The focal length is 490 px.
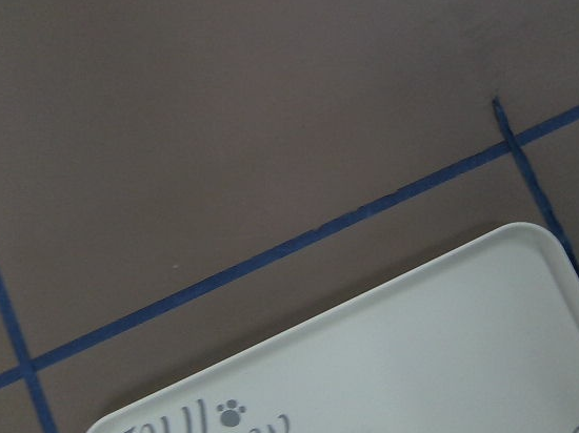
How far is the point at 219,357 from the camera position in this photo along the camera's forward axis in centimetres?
36.6

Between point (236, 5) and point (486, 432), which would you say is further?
point (236, 5)

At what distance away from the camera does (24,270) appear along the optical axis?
37.3 centimetres

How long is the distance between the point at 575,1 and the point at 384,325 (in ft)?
0.995

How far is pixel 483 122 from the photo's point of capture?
1.255 feet

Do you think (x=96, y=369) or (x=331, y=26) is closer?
(x=96, y=369)

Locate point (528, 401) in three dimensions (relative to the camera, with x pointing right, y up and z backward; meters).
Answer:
(0.175, -0.136, -0.360)

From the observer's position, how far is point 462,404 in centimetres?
36.0

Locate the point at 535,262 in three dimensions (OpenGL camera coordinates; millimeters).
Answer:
(186, -35, -370)

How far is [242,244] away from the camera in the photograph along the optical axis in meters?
0.374

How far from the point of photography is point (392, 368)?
0.363 meters

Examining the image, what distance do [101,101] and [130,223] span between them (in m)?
0.100

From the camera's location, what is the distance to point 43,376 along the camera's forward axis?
1.196 ft

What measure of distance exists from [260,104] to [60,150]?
0.160m

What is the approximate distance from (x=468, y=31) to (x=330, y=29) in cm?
11.1

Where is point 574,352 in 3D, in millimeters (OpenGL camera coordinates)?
(211, -101, -363)

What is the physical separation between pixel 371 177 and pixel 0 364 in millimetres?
312

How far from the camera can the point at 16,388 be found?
36.3 centimetres

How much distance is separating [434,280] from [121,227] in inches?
9.48

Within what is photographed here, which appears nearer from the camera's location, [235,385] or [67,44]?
[235,385]

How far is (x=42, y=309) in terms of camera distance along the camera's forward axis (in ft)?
1.212
